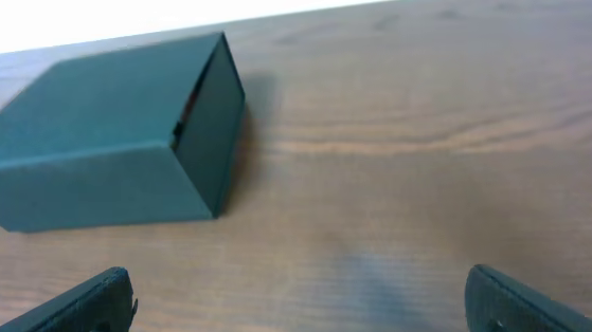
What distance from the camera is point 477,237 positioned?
23.9cm

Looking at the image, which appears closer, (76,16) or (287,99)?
(287,99)

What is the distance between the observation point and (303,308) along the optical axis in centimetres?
22.5

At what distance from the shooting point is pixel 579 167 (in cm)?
26.5

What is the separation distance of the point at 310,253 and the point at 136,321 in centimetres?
13.2

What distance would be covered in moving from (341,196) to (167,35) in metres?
0.491

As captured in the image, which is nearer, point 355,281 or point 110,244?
point 355,281

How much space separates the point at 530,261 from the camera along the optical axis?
0.221 meters

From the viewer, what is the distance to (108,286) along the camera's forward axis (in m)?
0.086

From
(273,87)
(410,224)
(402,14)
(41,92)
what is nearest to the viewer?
(410,224)

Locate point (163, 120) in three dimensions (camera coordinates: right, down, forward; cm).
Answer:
(-9.3, -3.2, 24.1)

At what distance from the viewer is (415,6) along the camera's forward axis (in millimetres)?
509

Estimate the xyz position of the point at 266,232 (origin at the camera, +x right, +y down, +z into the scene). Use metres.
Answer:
(-0.023, 0.052, 0.272)

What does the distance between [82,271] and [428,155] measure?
1.001 ft

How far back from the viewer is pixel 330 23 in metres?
0.518

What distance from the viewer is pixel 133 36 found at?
2.065 ft

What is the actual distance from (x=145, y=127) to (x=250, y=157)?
11.7 cm

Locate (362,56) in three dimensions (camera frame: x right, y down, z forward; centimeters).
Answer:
(8.5, -13.8, 43.5)

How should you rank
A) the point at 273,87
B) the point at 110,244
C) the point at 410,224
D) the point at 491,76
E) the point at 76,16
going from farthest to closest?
the point at 76,16
the point at 273,87
the point at 491,76
the point at 110,244
the point at 410,224

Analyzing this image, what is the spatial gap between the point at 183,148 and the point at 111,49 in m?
0.486

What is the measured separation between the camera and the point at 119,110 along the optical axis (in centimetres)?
26.4

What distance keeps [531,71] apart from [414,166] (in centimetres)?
18.7

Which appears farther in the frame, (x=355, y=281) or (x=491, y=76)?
(x=491, y=76)
